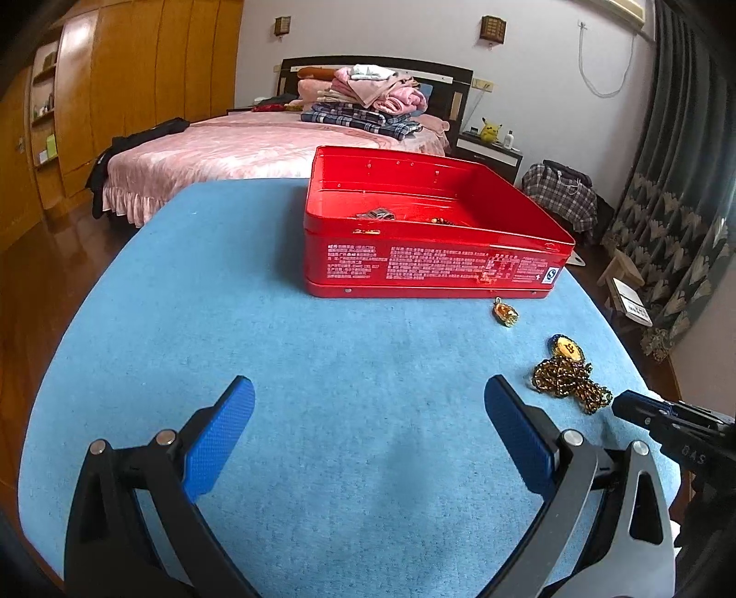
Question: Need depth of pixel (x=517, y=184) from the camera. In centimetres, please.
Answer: 194.9 cm

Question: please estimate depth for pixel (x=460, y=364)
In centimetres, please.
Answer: 18.3 cm

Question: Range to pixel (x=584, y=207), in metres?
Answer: 1.592 m

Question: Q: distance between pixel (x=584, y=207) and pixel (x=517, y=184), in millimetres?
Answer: 594 mm

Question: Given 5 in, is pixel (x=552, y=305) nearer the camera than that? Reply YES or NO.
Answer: NO

